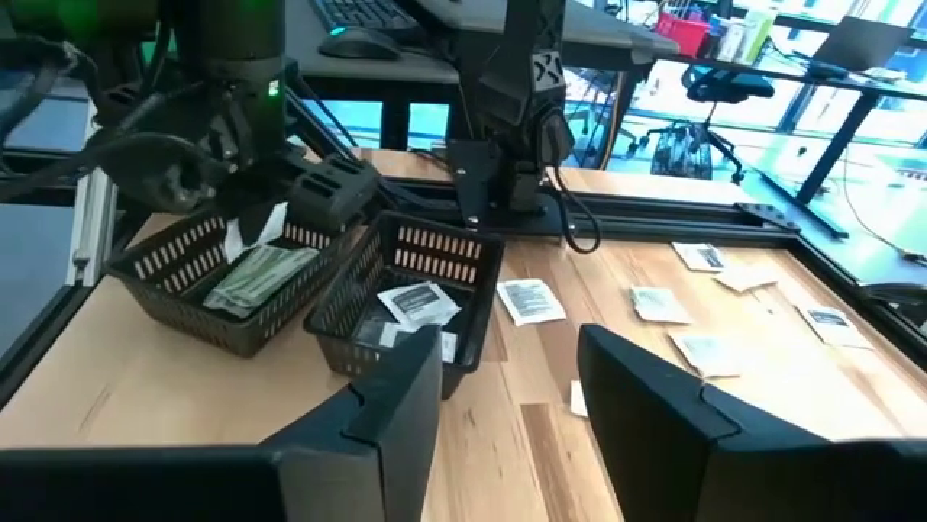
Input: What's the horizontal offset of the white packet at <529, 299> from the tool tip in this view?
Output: Right 4.0 cm
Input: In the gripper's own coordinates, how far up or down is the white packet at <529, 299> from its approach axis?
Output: Down 12.9 cm
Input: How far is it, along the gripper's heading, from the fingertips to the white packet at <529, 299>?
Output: Approximately 29.7 cm
